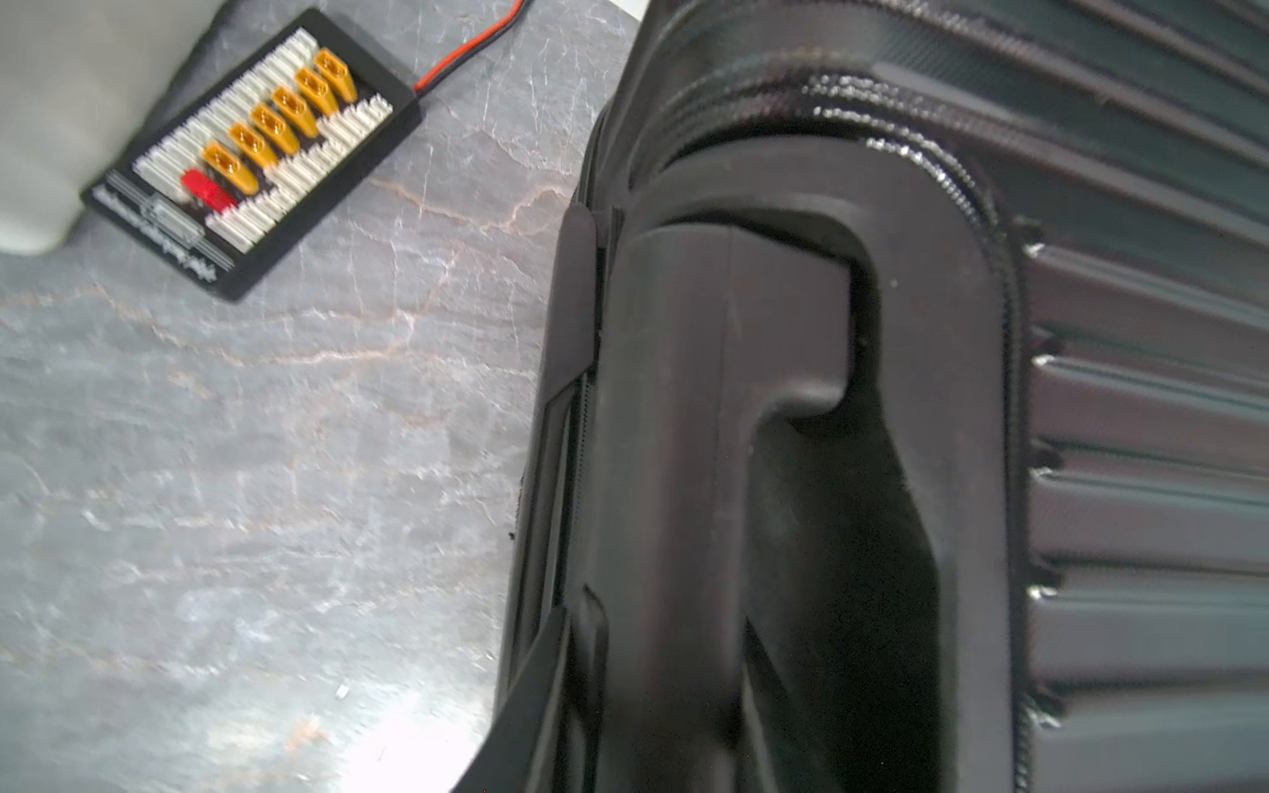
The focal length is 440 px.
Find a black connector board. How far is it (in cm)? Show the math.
Position in the image: (218, 188)
Edge pixels: (154, 251), (363, 48)
Span in pixels = √((363 − 154)² + (251 − 48)²) = 291 px
Physical span ≈ 13.9 cm
Distance from the camera = focal length × physical span ÷ span in pixels = 440 × 13.9 ÷ 291 = 21.0 cm
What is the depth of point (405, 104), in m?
0.242
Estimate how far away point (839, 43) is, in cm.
7.6
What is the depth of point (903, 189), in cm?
7.7
